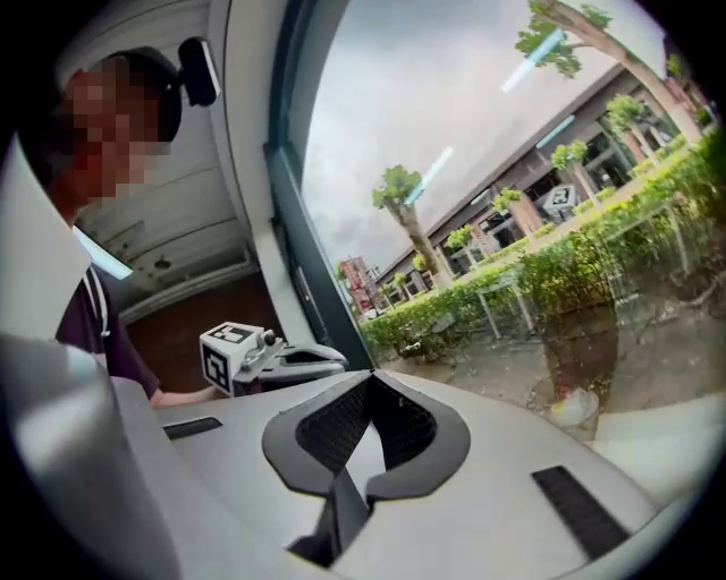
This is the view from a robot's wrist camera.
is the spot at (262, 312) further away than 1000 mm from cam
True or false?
true

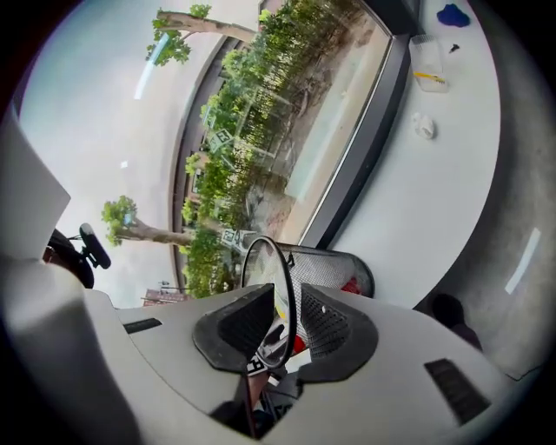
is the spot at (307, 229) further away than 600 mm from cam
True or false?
false

